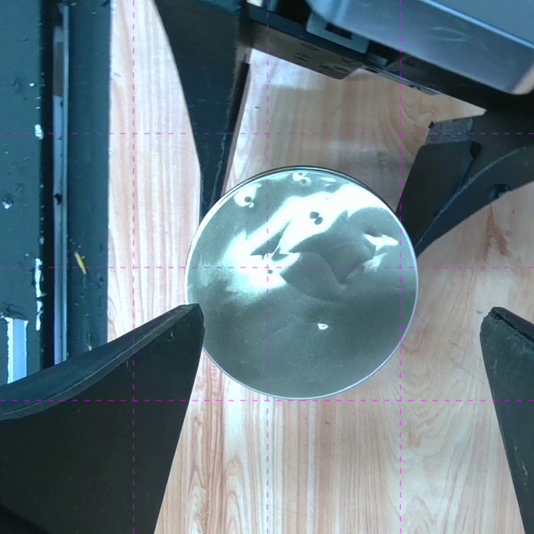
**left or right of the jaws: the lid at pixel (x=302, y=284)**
left

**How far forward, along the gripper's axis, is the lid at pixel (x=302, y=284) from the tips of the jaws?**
1.8 cm

